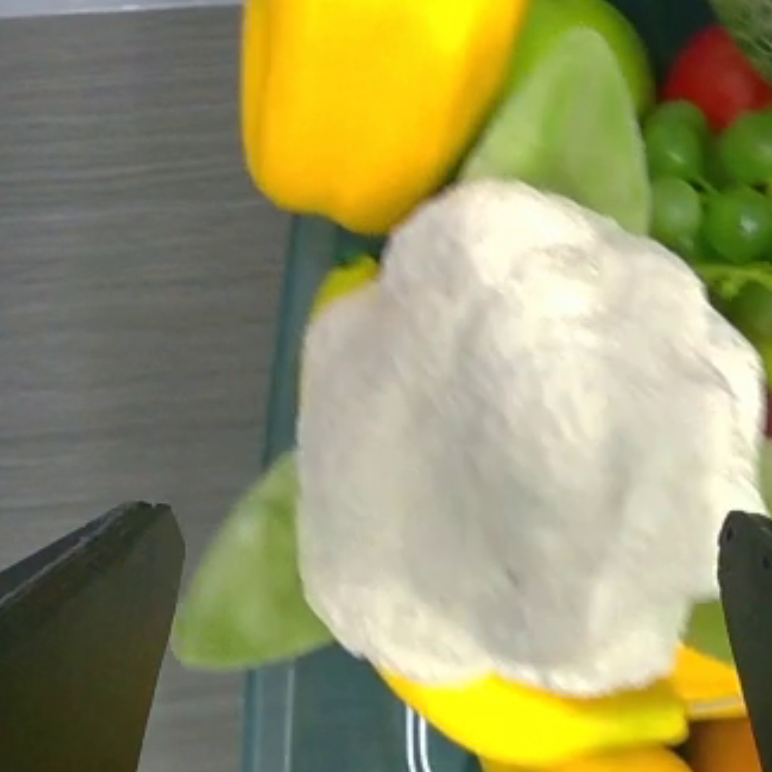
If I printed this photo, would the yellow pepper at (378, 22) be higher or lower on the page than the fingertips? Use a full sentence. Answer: The yellow pepper at (378, 22) is higher in the photo.
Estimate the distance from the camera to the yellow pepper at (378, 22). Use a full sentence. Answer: The yellow pepper at (378, 22) lies at roughly 8.5 inches from the camera.
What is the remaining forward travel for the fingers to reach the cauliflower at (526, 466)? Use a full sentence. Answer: The approach depth from the fingertips to the cauliflower at (526, 466) is about 1.1 inches.
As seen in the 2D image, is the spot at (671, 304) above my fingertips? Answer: Yes.
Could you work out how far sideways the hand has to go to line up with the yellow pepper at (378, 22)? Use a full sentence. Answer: Measured left/right from the fingertips, the yellow pepper at (378, 22) sits 0.6 inches to the left.
